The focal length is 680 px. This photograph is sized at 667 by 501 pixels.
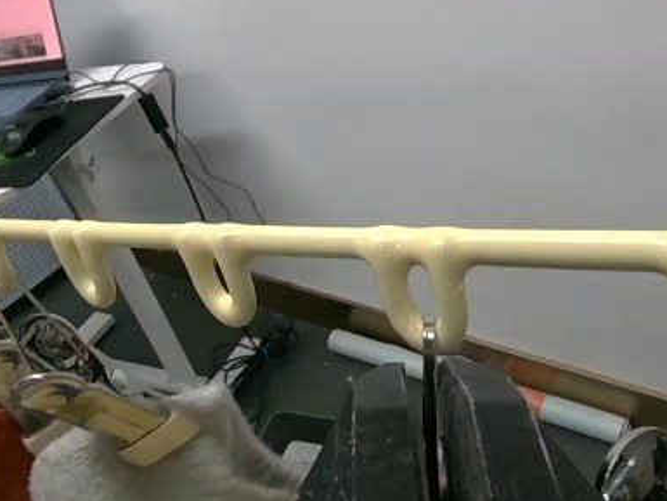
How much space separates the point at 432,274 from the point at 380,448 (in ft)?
0.110

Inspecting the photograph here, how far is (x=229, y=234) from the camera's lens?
0.128 m

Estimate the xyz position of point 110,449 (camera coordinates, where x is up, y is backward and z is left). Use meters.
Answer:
(-0.044, -0.147, 0.049)

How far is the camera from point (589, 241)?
0.289 feet

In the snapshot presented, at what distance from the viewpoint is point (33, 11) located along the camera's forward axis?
3.893 ft

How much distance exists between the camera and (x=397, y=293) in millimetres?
108

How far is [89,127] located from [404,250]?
990mm

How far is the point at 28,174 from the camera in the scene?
0.930 meters

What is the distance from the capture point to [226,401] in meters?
0.154

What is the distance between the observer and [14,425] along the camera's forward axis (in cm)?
17.2

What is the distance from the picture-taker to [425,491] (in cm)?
6.7

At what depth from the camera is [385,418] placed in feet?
0.254

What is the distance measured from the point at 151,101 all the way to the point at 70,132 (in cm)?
14.2

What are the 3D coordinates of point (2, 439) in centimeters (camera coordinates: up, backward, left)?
(-4.8, -17.1, 8.4)

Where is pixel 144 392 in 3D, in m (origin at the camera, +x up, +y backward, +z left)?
(-0.032, -0.152, 0.042)
